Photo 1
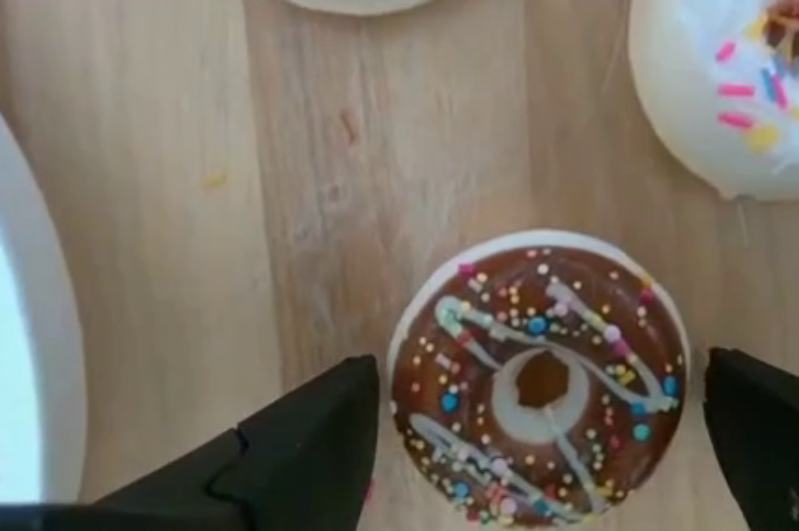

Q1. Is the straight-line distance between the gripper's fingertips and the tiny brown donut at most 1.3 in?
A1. yes

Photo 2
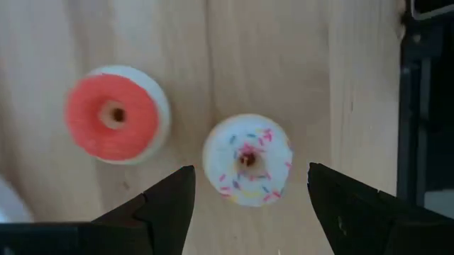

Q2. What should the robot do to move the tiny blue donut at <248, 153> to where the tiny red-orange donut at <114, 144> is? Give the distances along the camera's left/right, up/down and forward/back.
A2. left by 2.5 in, up by 0.2 in, back by 0.4 in

